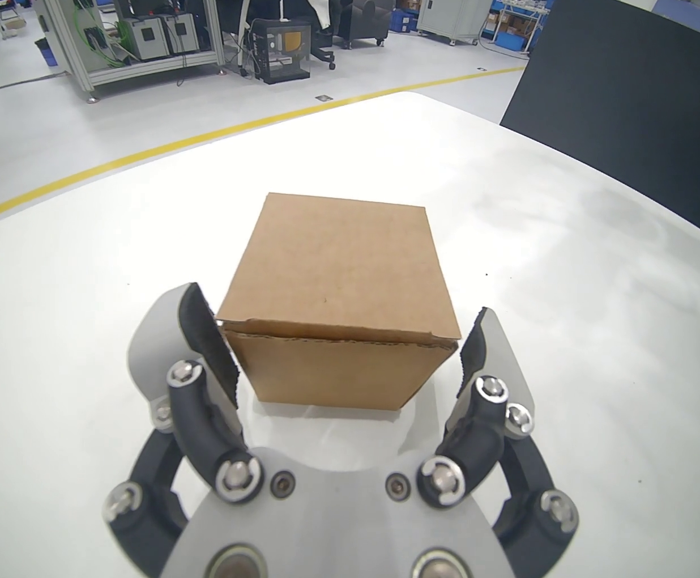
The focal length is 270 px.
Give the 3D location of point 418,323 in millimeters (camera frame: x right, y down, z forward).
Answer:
(24, 12, 94)

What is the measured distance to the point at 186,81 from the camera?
233.6 cm

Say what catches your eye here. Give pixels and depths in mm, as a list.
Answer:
- carton (338, 300): 97 mm

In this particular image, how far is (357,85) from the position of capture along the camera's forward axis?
2.667 metres

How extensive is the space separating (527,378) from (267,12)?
3.469 meters

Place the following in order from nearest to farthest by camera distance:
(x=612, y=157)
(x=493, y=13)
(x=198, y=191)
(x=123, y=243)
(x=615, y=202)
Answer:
(x=123, y=243), (x=198, y=191), (x=615, y=202), (x=612, y=157), (x=493, y=13)

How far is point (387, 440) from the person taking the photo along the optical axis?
0.144m

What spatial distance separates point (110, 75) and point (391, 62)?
3124mm

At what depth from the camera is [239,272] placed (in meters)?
0.100

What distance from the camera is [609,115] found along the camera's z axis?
27.97 inches

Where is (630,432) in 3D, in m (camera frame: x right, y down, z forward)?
(0.178, 0.091, 0.159)

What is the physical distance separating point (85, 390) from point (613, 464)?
309 mm

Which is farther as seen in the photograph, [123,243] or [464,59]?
[464,59]

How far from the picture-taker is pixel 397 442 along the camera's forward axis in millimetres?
144

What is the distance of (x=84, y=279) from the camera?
18.6 centimetres

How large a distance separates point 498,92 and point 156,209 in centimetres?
419.4

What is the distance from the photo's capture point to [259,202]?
262 mm

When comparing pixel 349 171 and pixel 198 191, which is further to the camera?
pixel 349 171
